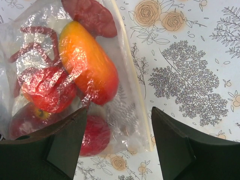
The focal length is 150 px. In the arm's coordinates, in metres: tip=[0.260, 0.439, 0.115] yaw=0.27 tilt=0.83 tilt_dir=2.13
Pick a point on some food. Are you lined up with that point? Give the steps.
Food: pixel (88, 63)
Where the gripper would land, going straight down: (137, 98)
Error right in the picture ≈ -0.052 m
Error up in the picture ≈ 0.052 m
Picture right, in the arm's axes = (cos(yaw), sin(yaw)) = (cos(0.27), sin(0.27)) = (0.964, 0.267)
Picture up, in the arm's axes = (-sin(yaw), cos(yaw)) = (-0.267, 0.964)
Move = error right × picture right + error up × picture up = -0.052 × (0.964, 0.267) + 0.052 × (-0.267, 0.964) = (-0.064, 0.036) m
Goal = tip + move = (0.260, 0.439) + (-0.064, 0.036) = (0.196, 0.475) m
Distance to move = √((-0.064)² + 0.036²) = 0.073 m
Lined up (within 0.02 m)? 0.073 ≥ 0.02, so no
